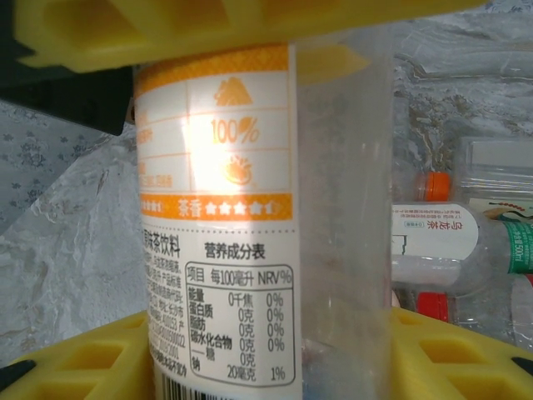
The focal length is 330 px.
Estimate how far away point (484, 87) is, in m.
0.36
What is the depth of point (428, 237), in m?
0.22
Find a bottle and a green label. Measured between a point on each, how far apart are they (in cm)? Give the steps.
Bottle: pixel (450, 250), depth ≈ 21.6 cm
Green label: pixel (520, 232), depth ≈ 21.8 cm
Gap across the image ≈ 5.0 cm
Depth gap = 21.8 - 21.6 = 0.2 cm
Distance = sqrt(gap across the image^2 + depth gap^2) = sqrt(5.0^2 + 0.2^2) = 5.0 cm
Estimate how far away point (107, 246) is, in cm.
42.4
